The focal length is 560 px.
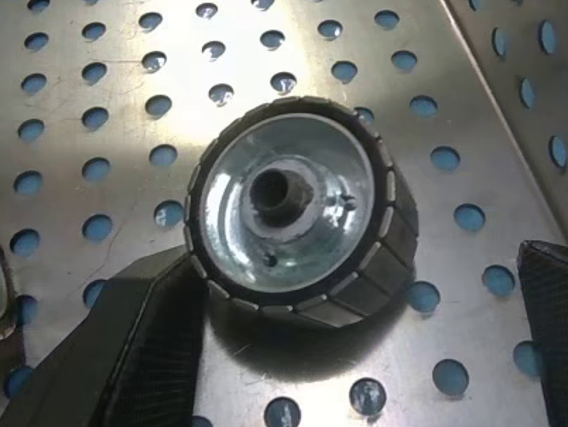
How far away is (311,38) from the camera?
0.452 feet

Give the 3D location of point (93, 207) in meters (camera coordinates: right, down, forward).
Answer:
(-0.040, -0.001, 0.119)

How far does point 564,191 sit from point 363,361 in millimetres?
49

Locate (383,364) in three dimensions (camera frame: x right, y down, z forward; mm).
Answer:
(17, 26, 96)

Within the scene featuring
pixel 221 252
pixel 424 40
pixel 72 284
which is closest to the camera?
pixel 221 252

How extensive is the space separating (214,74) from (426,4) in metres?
0.057

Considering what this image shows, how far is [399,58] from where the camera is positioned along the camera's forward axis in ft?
0.433

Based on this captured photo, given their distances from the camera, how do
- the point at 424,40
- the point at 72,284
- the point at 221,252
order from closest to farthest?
the point at 221,252, the point at 72,284, the point at 424,40

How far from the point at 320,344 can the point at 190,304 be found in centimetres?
2.4

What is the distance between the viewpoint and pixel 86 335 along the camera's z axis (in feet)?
0.233

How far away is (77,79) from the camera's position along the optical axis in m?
0.138

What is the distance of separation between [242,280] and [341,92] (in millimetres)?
60

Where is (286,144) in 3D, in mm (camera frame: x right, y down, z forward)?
(0, -12, 97)

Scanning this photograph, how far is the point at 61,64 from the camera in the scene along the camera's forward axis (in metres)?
0.141

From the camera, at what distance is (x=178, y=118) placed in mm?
129

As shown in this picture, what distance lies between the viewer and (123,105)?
0.434 feet

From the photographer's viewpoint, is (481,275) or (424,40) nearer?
(481,275)

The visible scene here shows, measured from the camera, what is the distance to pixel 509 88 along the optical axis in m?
0.116

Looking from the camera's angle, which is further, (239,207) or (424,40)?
(424,40)

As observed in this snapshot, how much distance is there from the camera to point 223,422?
0.094m

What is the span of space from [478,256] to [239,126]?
51 millimetres

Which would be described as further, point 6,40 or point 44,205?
point 6,40
